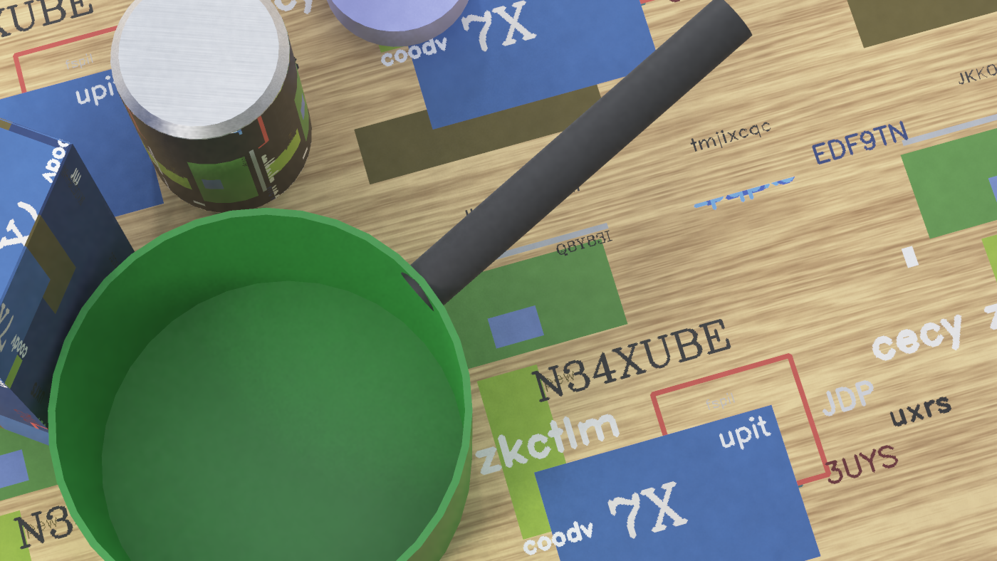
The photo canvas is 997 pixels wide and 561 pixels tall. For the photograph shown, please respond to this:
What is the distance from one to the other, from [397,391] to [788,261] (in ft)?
0.60

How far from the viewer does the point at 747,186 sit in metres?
1.07

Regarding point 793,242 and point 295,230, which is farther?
point 793,242

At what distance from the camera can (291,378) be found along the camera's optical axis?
104.2 cm

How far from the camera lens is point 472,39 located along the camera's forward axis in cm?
108.8

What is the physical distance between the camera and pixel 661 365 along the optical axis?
1.04 m

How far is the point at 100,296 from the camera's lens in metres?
0.96

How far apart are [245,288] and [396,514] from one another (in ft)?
0.40

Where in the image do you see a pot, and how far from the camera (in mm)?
(310, 363), 1043 mm

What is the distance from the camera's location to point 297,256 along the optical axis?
3.340ft

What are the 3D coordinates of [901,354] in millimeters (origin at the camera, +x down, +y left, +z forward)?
(33, -178, 1045)

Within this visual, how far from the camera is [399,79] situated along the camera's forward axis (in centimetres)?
108.3

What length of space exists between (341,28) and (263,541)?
0.790 ft

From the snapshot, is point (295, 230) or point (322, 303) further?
point (322, 303)

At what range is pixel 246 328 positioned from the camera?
104.8 cm

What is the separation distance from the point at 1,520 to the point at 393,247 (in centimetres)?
21.0

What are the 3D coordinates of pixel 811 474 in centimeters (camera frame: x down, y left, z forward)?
(8.5, -13.6, 103.1)
